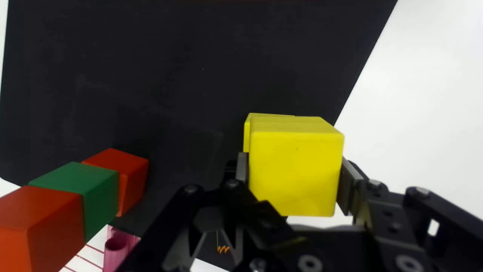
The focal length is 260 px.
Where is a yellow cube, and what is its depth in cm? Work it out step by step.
Pixel: (296, 170)
Opposite edges: (248, 163), (340, 168)
Apparent size = sqrt((340 - 248)^2 + (168 - 163)^2) = 92 px
Real size ≈ 5.1 cm
Distance = focal length * real size / apparent size = 260 * 5.1 / 92 = 14.4 cm
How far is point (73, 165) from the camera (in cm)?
24.7
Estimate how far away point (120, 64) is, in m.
0.279
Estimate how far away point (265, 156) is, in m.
0.144
